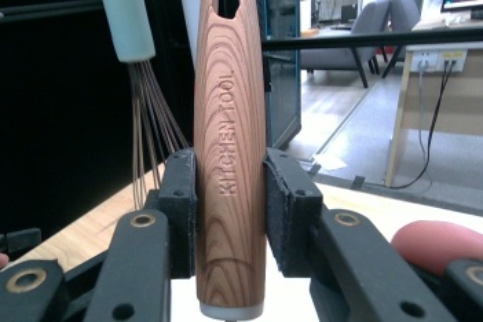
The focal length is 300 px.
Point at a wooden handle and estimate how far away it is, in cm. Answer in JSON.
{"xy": [229, 116], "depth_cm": 9.6}
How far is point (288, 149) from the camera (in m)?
2.117
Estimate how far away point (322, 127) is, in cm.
234.1
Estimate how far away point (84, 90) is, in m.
1.172
